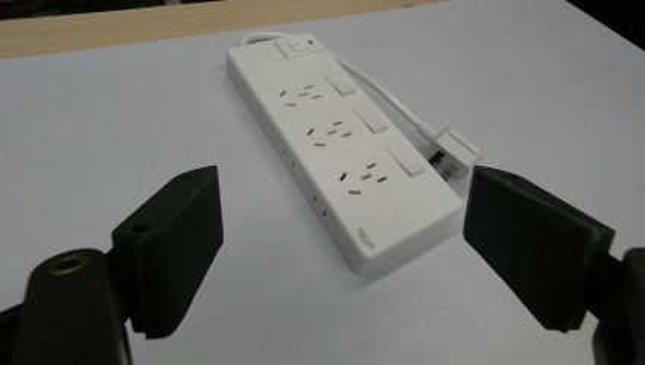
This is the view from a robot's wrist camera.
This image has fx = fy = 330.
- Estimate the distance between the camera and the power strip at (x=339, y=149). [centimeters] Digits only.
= 23.4
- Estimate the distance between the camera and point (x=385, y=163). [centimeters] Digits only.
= 23.2
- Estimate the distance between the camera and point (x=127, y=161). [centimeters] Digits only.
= 23.2
